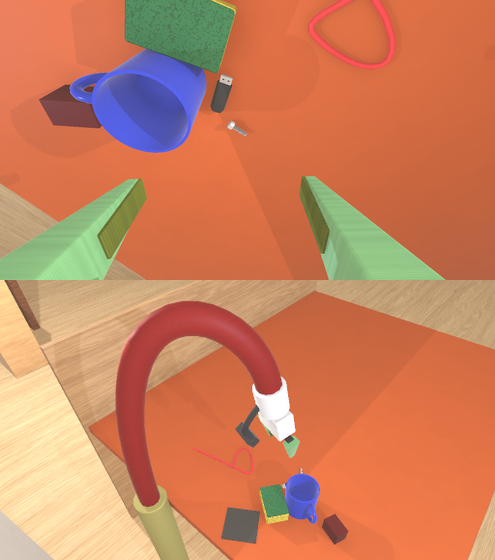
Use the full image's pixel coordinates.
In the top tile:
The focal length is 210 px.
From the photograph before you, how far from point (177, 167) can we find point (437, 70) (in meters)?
0.37

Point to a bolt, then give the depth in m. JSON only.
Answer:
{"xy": [235, 128], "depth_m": 0.289}

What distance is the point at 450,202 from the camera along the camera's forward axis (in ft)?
1.30

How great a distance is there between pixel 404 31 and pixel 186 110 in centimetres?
23.9

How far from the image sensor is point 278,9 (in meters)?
0.21

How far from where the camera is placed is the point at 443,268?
0.57 meters

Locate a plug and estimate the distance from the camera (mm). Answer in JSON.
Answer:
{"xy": [221, 93], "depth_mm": 255}

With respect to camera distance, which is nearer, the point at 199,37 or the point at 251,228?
the point at 199,37

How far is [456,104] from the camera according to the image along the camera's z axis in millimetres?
272

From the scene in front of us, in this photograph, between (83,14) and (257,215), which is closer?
(83,14)

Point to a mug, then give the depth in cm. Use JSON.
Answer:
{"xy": [146, 100], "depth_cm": 26.1}

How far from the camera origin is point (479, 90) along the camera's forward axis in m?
0.26

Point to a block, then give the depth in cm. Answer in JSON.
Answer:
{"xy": [69, 109], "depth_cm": 23.5}

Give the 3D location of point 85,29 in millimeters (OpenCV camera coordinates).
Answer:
(-172, -117, 223)

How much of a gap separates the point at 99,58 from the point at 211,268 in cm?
56.8

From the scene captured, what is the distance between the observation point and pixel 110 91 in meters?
0.20

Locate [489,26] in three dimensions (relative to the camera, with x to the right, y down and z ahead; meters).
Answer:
(0.251, -0.118, 0.218)

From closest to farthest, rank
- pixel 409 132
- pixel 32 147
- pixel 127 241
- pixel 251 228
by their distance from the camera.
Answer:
pixel 409 132 → pixel 32 147 → pixel 251 228 → pixel 127 241

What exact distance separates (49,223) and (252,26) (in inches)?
85.21

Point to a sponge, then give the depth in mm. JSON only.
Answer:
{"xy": [181, 29], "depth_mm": 186}

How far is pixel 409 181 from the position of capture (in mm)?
363

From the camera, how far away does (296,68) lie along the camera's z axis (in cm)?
24.6
